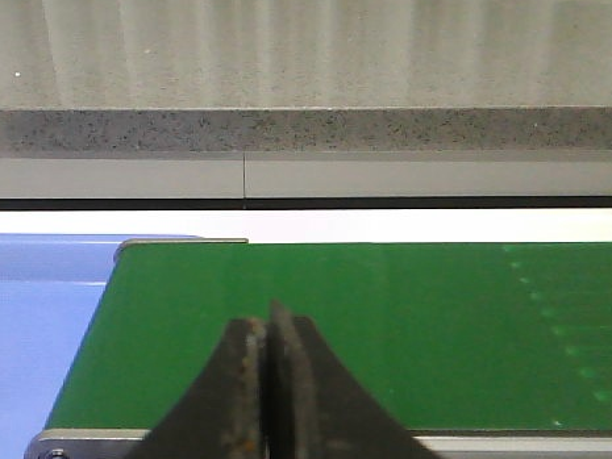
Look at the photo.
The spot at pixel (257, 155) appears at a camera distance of 0.55 m.
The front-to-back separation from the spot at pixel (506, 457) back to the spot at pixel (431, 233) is 0.28 m.
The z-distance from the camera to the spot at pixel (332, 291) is 0.34 m.
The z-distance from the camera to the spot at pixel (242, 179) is 0.57 m.
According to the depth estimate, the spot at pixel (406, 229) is 0.54 m from the camera.
